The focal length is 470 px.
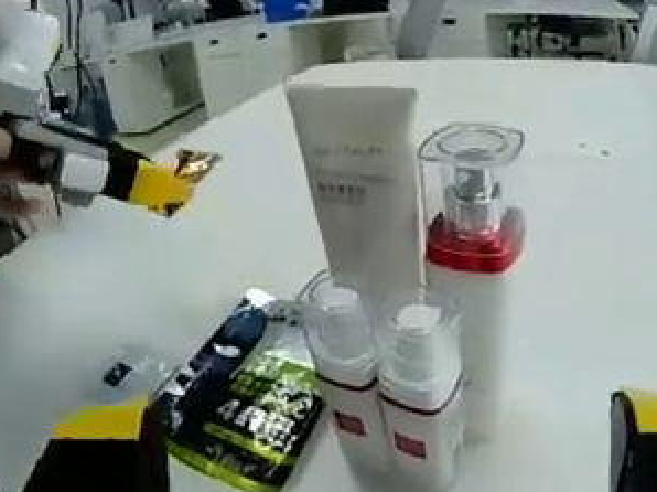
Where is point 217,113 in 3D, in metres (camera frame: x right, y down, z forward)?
(-0.793, -0.901, 3.102)

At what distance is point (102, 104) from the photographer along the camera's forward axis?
360.9 cm

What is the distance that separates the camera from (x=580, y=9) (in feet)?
6.88

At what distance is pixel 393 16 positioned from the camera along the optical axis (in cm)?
238.4

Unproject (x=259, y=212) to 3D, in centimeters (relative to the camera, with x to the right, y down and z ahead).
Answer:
(-8.0, -3.7, 52.9)

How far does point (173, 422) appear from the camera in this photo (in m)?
0.29

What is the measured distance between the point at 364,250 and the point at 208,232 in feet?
1.08

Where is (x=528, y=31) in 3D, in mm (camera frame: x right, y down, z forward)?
(1530, -1656, 3110)

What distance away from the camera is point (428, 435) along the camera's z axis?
0.18m

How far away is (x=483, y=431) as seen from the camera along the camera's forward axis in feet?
0.78

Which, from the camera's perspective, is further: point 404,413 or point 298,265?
point 298,265

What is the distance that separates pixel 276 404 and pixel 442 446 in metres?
0.13

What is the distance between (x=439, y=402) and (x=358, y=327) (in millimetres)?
43

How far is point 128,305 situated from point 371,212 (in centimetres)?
30.4

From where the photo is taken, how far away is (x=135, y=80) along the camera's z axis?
344.4 cm

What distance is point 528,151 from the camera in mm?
550

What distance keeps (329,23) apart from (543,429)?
2689 mm

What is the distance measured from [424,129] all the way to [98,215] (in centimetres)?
50.1

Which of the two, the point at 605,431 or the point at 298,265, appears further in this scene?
the point at 298,265

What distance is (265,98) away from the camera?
1.01 m

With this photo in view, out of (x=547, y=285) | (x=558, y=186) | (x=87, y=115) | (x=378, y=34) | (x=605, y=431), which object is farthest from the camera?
(x=87, y=115)

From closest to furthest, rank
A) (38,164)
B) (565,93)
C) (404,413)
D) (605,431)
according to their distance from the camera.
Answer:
1. (404,413)
2. (605,431)
3. (38,164)
4. (565,93)

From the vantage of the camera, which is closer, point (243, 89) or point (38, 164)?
point (38, 164)
